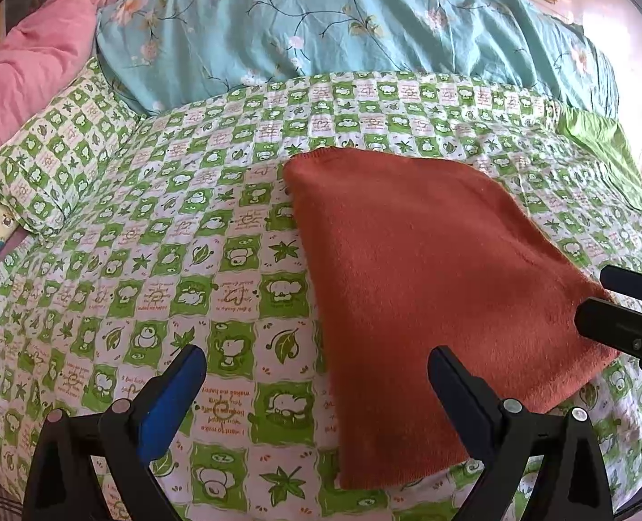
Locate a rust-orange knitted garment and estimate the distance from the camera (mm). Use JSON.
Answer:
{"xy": [417, 290], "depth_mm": 164}

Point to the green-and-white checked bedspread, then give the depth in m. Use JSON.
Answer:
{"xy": [152, 246], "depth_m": 0.268}

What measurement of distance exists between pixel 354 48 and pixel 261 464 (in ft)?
1.96

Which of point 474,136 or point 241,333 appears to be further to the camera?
point 474,136

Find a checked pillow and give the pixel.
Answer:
(54, 165)

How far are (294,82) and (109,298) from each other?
458mm

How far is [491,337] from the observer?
0.14 m

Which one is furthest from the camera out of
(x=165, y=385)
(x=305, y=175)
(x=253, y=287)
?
(x=305, y=175)

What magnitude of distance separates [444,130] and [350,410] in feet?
1.43

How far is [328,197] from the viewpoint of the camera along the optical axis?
230 mm

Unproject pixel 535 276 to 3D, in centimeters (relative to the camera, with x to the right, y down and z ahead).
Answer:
(16.6, 1.1, 16.7)

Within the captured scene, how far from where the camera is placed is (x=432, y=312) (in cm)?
15.3

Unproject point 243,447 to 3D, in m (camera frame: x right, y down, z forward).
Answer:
(-0.048, 0.116, 0.138)

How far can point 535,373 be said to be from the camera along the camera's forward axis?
12.4 centimetres

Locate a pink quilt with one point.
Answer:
(32,62)

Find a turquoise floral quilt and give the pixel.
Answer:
(345, 27)

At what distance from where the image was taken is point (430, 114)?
405 mm

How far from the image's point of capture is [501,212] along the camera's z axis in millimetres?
226

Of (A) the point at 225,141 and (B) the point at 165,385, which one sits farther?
(A) the point at 225,141

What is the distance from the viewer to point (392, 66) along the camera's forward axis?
0.43 metres

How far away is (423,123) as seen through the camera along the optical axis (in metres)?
0.39

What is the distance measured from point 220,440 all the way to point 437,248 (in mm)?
199
